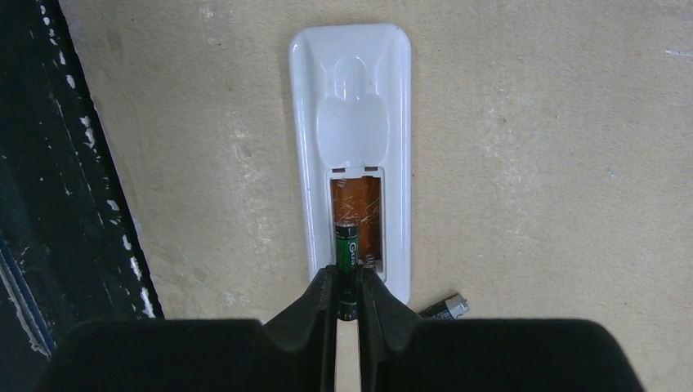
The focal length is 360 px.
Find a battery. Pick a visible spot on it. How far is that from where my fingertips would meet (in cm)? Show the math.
Where the fingertips would meet: at (348, 264), depth ≈ 14.8 cm
Battery: at (345, 228), depth ≈ 14.0 cm
Forward = object depth − fingertip depth = 14.0 − 14.8 = -0.8 cm
Right of the fingertips ≈ -0.1 cm
Down from the fingertips ≈ -1.5 cm
Distance = √(forward² + right² + down²) = √((-0.8)² + (-0.1)² + (-1.5)²) = 1.7 cm
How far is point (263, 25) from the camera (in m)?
0.15
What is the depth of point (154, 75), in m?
0.15
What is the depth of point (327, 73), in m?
0.14
